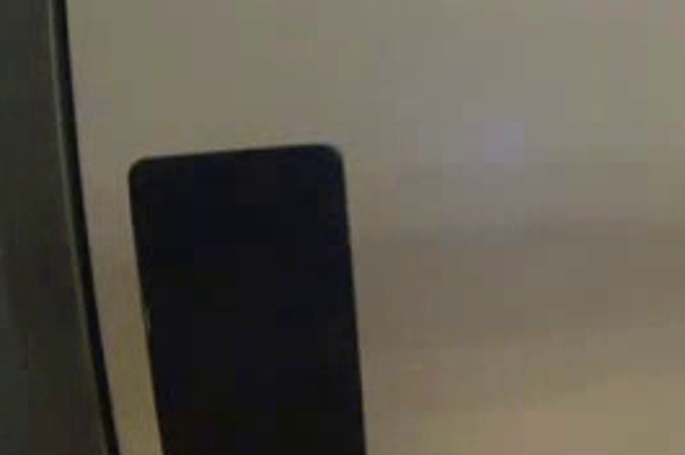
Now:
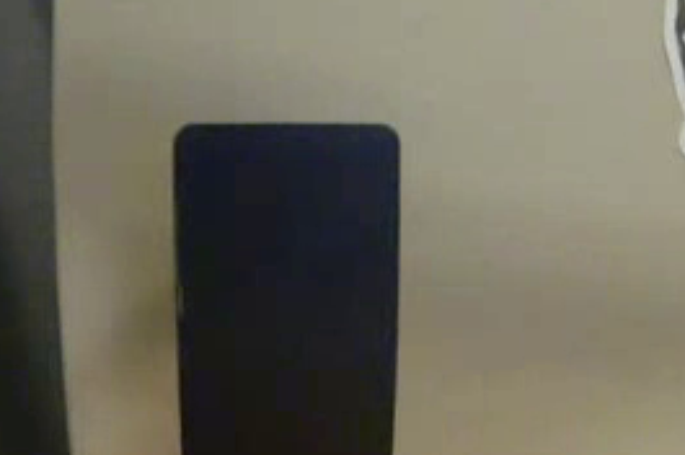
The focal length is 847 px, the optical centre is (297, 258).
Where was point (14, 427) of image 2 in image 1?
out of view
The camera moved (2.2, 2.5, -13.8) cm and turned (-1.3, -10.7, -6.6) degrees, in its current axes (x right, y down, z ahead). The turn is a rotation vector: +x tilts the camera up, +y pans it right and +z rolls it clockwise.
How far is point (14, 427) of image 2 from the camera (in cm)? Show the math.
In image 1: out of view, so can't triangulate
Estimated depth ≈ 95.2 cm
